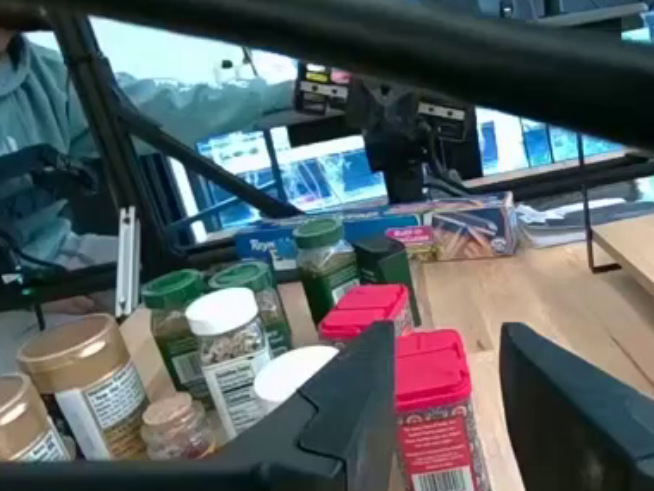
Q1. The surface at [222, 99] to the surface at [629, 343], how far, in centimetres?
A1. around 59.6 centimetres

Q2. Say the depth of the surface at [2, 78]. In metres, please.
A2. around 0.756 metres

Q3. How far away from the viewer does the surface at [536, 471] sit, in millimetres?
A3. around 81 millimetres

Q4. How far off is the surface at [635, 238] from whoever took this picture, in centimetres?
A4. around 44.7 centimetres

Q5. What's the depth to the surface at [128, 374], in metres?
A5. around 0.378 metres

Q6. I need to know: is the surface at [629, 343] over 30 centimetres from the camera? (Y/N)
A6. Y

